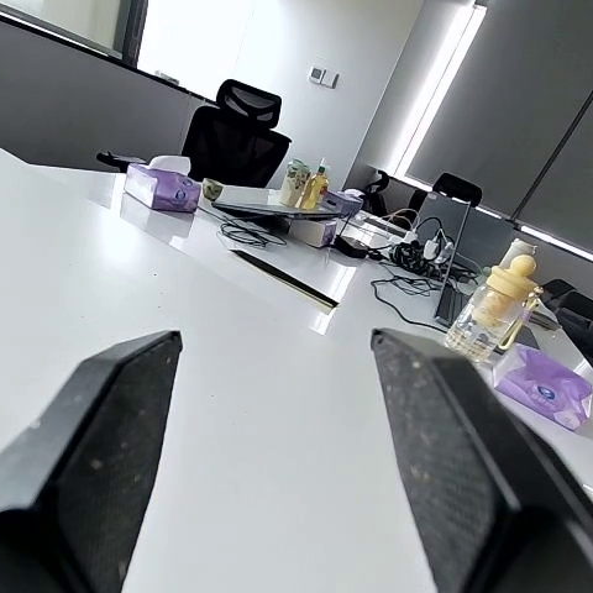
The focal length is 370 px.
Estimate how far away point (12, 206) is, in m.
0.51
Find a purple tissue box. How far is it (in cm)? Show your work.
Position in the image: (163, 190)
Edges: (158, 209), (166, 170)
Span in pixels = √((166 - 158)² + (209 - 170)²) = 40 px
Real span ≈ 7.6 cm
Depth = focal length · real span / span in pixels = 370 · 7.6 / 40 = 70.3 cm
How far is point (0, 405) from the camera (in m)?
0.25
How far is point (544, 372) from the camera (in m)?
0.56
